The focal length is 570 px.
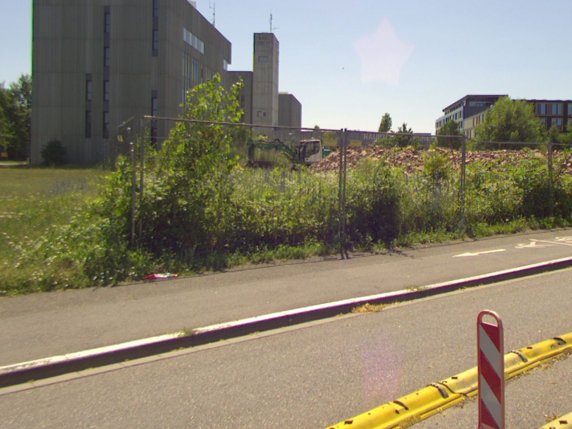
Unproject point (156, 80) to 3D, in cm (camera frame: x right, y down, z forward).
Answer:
(-1663, -1674, 7454)

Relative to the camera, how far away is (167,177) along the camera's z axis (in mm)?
8071

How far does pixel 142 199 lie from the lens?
784 cm

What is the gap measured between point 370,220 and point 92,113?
72.0 meters

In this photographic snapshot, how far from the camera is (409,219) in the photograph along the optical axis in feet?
36.4

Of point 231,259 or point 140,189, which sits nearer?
point 231,259

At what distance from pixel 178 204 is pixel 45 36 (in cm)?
7720

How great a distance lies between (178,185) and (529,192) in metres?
8.63

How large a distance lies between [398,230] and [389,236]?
345 mm

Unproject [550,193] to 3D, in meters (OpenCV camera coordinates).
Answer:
(6.54, -0.49, 13.57)

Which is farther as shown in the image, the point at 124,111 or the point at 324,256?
the point at 124,111

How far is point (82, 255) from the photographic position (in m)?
7.27

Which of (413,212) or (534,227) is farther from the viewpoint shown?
(534,227)

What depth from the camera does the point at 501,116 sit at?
60730mm

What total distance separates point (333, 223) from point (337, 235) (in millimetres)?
202

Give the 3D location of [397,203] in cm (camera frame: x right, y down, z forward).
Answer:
(216, -21, 1087)

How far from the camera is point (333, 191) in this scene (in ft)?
31.8

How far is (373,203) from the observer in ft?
33.5

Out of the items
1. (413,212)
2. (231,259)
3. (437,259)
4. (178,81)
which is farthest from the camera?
(178,81)

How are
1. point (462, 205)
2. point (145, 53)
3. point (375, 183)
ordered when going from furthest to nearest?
point (145, 53)
point (462, 205)
point (375, 183)

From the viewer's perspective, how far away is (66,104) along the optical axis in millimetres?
76255

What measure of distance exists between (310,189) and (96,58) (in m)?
72.9

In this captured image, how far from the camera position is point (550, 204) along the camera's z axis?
13.5m
